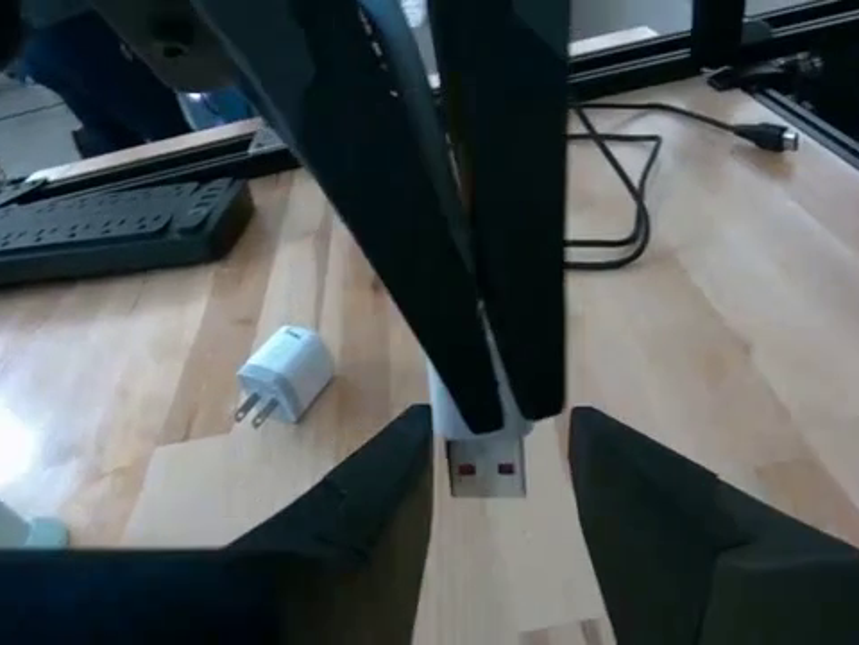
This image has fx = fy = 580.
<question>Determine the vector, in mm, from the camera's origin to the small white adapter, with components along x forward, y left, z up.</question>
<answer>(290, 85, -26)</answer>
<question>Write the position of the white USB plug relative to the camera as x, y, z, in mm, using the axes x forward, y left, z up.</question>
<answer>(83, -5, -20)</answer>
